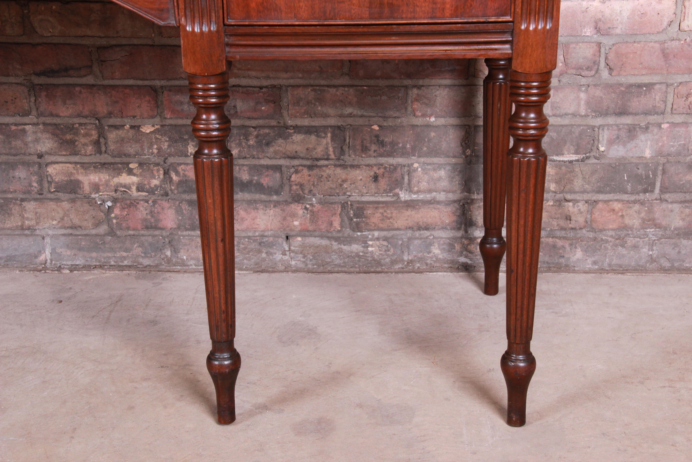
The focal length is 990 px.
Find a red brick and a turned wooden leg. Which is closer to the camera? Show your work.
Red brick: pixel (96, 100), depth: about 166.7 cm
Turned wooden leg: pixel (522, 231), depth: about 118.0 cm
Compare the depths: 118.0 < 166.7
Answer: turned wooden leg
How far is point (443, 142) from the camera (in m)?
1.664
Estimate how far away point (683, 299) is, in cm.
158.9
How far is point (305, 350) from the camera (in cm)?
144.1
